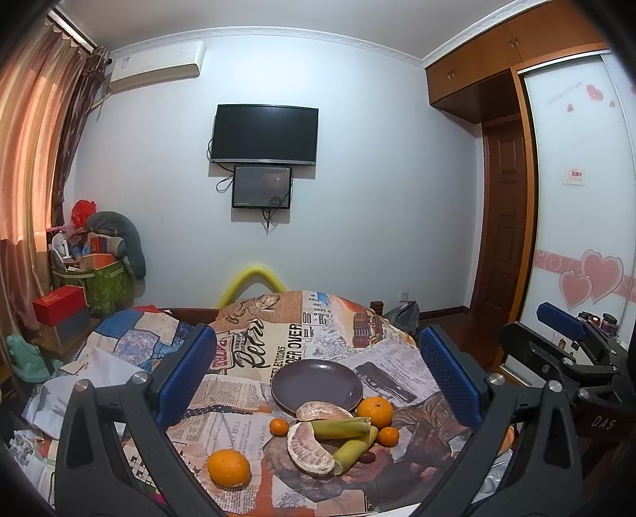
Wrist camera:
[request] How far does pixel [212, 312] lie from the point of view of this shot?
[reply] 1.08 meters
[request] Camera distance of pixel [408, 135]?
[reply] 1.83 meters
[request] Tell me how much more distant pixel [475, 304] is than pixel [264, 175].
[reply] 0.60 meters
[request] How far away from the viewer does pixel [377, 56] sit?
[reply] 1.62 meters
